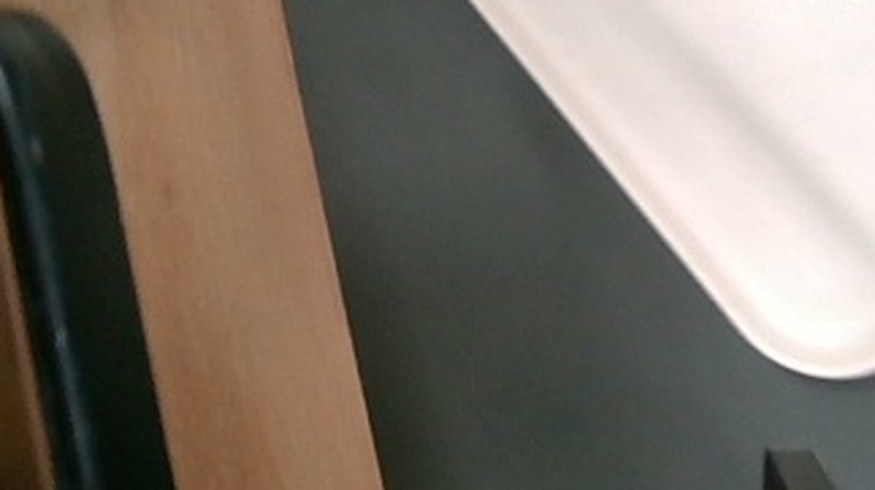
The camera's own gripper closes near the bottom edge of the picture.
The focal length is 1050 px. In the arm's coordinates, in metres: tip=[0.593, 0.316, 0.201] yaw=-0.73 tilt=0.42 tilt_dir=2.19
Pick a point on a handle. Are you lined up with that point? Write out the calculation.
Handle: at (79, 269)
Going straight down, the gripper lands at: (741, 240)
Gap right in the picture ~ -0.025 m
Gap up in the picture ~ 0.037 m (as if seen from straight overhead; perspective puts the point's pixel below the landing spot)
Picture right, in the arm's axes = (cos(yaw), sin(yaw)) = (cos(-0.73), sin(-0.73)) = (0.745, -0.667)
Picture up, in the arm's axes = (-sin(yaw), cos(yaw)) = (0.667, 0.745)
Move = gap right * picture right + gap up * picture up = -0.025 * (0.745, -0.667) + 0.037 * (0.667, 0.745) = (0.006, 0.044) m
New position = tip + move = (0.593, 0.316) + (0.006, 0.044) = (0.599, 0.360) m
Distance to move = sqrt(0.006**2 + 0.044**2) = 0.044 m
Lined up (within 0.02 m)? 0.044 >= 0.02, so no
